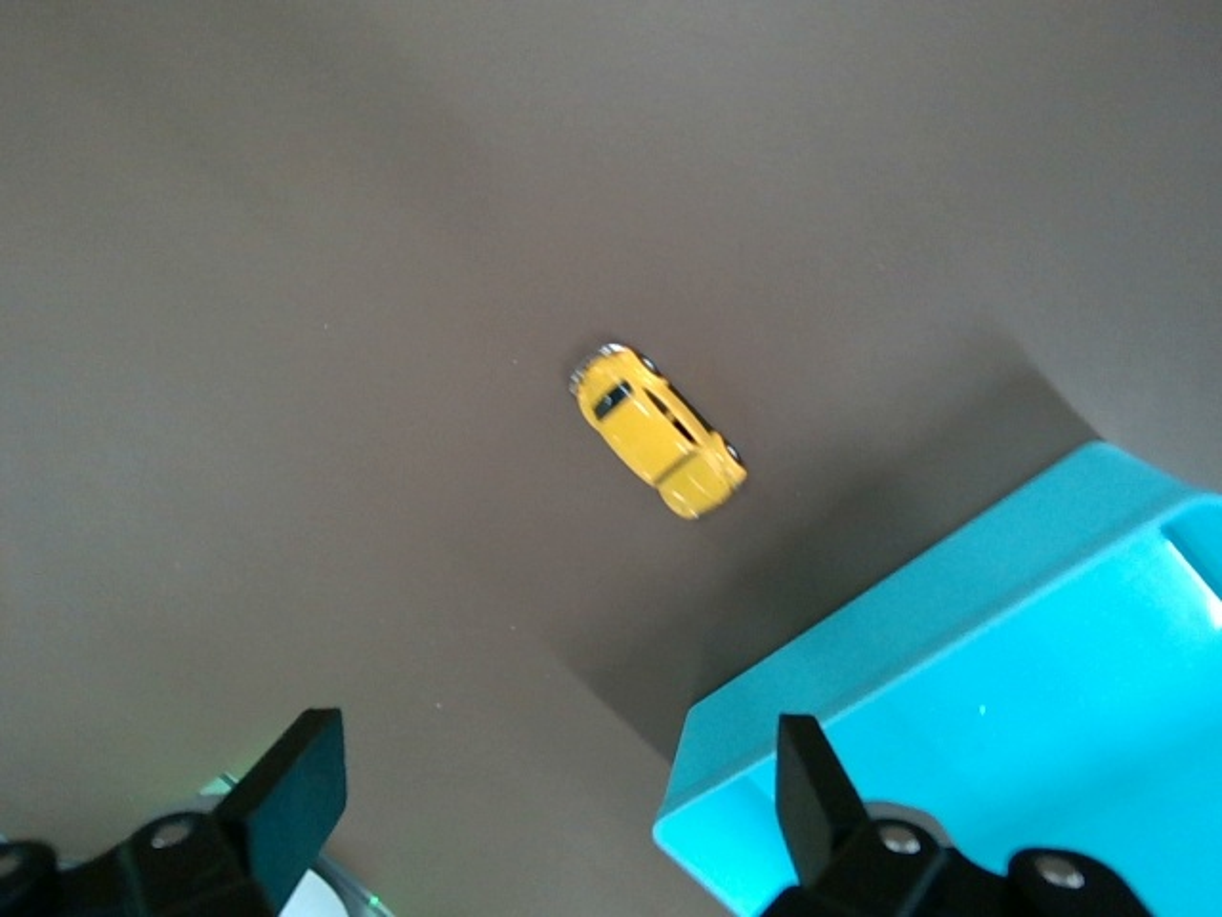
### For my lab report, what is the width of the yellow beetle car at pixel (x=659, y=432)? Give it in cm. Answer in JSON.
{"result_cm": 4.9}

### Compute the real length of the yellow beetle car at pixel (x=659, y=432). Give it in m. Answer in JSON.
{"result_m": 0.111}

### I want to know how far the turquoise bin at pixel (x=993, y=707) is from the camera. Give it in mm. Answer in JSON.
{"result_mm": 457}

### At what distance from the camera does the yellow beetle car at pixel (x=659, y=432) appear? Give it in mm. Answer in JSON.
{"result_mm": 405}

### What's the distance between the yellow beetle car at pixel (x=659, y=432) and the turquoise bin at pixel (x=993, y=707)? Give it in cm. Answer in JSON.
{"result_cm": 27.6}

